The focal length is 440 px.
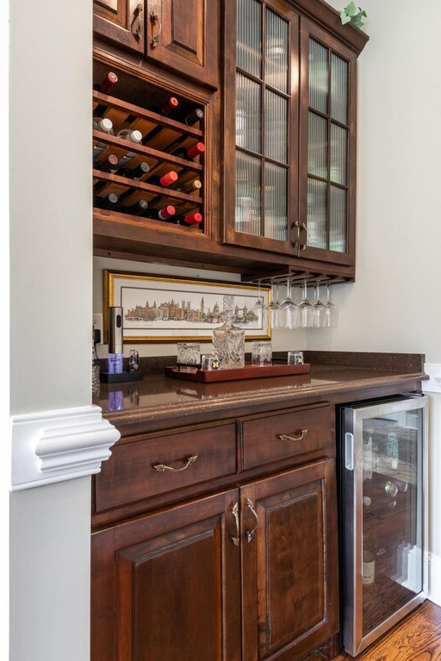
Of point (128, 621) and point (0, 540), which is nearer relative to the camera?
point (0, 540)

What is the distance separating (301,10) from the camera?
1.80 m

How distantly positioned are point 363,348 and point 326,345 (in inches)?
9.3

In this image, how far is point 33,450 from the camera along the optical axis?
28.8 inches

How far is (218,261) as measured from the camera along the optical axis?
182cm

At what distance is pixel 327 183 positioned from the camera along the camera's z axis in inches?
78.6

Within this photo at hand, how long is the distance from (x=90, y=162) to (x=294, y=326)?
1.41m

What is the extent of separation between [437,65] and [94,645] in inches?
91.4

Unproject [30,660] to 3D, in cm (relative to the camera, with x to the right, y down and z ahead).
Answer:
(-33, 57, 75)

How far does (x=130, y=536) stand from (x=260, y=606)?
0.51 m

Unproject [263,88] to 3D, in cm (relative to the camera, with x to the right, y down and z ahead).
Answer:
(17, -93, 168)

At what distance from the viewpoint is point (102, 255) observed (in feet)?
5.26

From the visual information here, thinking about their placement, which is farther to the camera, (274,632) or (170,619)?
(274,632)

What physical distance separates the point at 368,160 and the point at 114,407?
1.77 m

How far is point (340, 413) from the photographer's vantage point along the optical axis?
1489 mm

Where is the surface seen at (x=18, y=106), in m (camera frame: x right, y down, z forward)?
(-0.33, -0.37, 0.72)

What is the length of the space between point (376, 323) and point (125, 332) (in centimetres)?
119

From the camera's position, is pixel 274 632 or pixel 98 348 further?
pixel 98 348

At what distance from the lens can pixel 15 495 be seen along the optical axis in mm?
732

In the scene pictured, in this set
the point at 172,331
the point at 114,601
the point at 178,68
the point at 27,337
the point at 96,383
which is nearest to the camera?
the point at 27,337

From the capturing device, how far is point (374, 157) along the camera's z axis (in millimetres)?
2080

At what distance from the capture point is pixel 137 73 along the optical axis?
1.34m

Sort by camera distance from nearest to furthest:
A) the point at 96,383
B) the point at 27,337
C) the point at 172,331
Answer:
1. the point at 27,337
2. the point at 96,383
3. the point at 172,331
